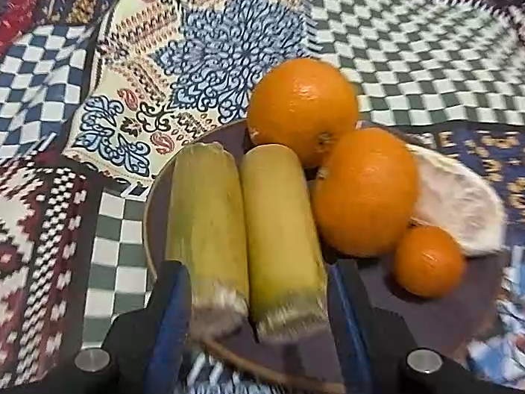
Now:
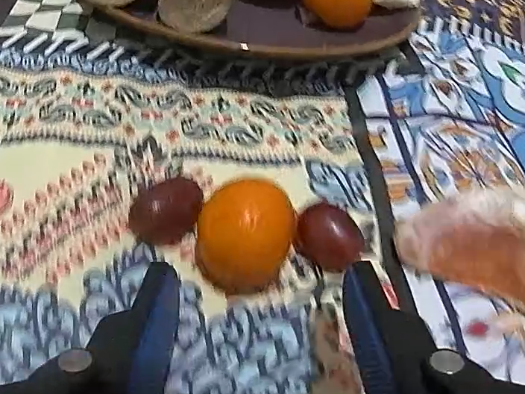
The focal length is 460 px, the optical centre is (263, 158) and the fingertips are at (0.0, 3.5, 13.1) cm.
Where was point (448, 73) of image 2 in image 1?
out of view
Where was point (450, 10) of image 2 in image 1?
out of view
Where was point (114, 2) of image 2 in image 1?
[212, 333]
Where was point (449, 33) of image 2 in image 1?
out of view
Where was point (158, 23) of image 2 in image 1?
[258, 350]
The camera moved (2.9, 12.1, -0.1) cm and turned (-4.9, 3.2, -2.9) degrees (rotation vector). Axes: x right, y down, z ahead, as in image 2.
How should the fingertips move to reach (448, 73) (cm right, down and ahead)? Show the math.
Match in image 1: out of view, so can't triangulate
Estimated depth ≈ 22.1 cm
Right of the camera ≈ 9.5 cm
Down from the camera ≈ -4.4 cm
From the fingertips = (right, down, depth) − fingertips = (9.5, -4.4, 22.1) − (0.0, 3.5, 13.1) = (9.5, -7.9, 9.0) cm
Would closing now pinch that exact spot? no
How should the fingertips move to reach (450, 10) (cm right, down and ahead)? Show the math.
Match in image 1: out of view, so can't triangulate
Estimated depth ≈ 25.3 cm
Right of the camera ≈ 11.4 cm
Down from the camera ≈ -9.0 cm
From the fingertips = (right, down, depth) − fingertips = (11.4, -9.0, 25.3) − (0.0, 3.5, 13.1) = (11.4, -12.5, 12.2) cm
Would closing now pinch that exact spot? no
